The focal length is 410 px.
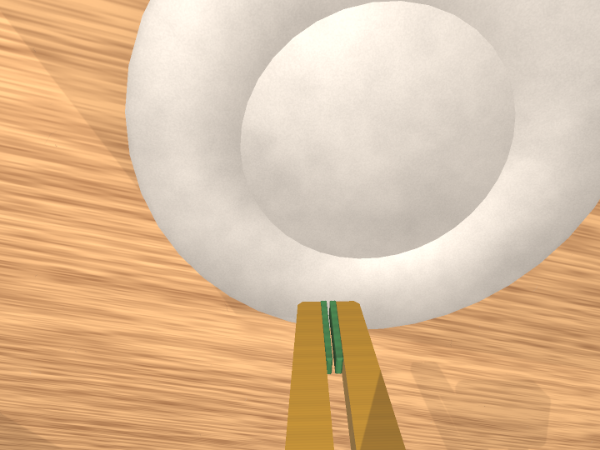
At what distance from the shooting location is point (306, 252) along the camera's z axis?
9.12 inches

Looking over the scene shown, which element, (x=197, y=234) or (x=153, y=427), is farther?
(x=153, y=427)

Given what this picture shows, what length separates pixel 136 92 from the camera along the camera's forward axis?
16.9cm

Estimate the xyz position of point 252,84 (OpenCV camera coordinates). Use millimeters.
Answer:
(-21, -62, 178)

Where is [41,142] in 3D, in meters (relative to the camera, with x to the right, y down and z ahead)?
(-0.125, -0.040, 0.196)

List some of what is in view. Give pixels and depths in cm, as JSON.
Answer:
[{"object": "plate", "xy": [366, 145], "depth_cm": 19.6}]

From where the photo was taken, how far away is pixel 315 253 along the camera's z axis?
0.233m

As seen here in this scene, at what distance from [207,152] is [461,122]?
0.395 feet

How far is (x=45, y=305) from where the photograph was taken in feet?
0.848

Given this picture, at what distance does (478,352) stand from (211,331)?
19.2 centimetres

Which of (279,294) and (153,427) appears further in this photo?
(153,427)

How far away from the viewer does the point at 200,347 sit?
0.935 ft

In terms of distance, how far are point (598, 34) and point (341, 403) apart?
0.947 feet

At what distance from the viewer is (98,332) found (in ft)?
0.899

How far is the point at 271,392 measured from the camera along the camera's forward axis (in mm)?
316

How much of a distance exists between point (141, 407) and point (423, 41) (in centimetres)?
32.5

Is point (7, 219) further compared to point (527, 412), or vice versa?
point (527, 412)

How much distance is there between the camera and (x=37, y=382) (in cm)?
30.3
